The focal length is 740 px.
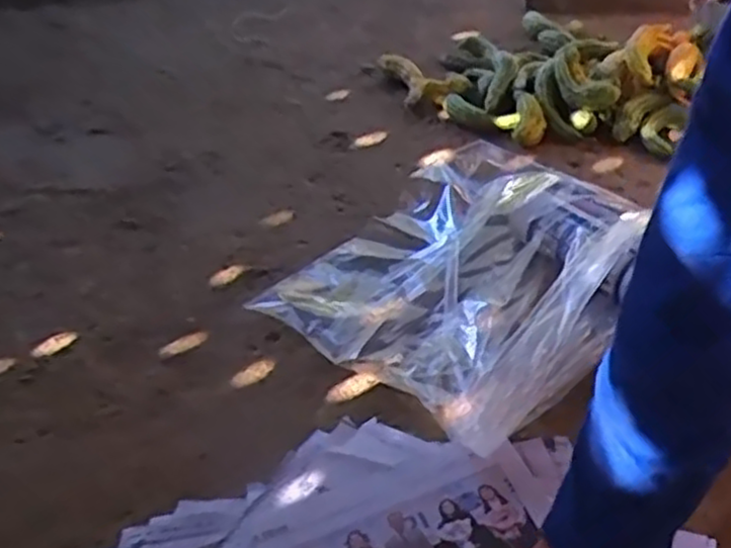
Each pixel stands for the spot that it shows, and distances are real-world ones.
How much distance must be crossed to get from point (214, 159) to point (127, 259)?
0.197 meters

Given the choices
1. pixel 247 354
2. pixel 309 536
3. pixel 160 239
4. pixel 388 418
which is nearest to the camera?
pixel 309 536

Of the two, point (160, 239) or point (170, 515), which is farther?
point (160, 239)

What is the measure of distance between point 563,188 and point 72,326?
1.639ft

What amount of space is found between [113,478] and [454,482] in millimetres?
267

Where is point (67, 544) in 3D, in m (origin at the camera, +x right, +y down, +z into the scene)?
(-0.213, 0.201, 0.582)

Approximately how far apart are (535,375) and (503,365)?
27mm

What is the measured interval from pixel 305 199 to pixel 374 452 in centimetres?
38.2

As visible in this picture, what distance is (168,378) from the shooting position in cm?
69.8

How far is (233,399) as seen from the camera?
26.41 inches

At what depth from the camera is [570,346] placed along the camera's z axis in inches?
24.08

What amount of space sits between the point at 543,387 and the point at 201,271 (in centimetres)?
38.9

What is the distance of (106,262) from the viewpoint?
2.773 ft

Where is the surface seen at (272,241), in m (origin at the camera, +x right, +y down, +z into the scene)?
(-0.092, -0.032, 0.834)

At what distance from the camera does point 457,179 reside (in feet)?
2.871

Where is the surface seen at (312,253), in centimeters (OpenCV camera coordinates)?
(-5.1, -1.9, 82.5)

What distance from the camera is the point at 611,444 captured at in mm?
340

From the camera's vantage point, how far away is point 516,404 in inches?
22.28

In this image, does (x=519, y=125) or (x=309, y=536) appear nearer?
(x=309, y=536)

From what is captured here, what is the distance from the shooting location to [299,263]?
814mm

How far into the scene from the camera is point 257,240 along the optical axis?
83.7 centimetres

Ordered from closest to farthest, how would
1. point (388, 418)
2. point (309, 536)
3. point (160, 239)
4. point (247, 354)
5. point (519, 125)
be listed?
point (309, 536), point (388, 418), point (247, 354), point (160, 239), point (519, 125)

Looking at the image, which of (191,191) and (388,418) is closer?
(388,418)
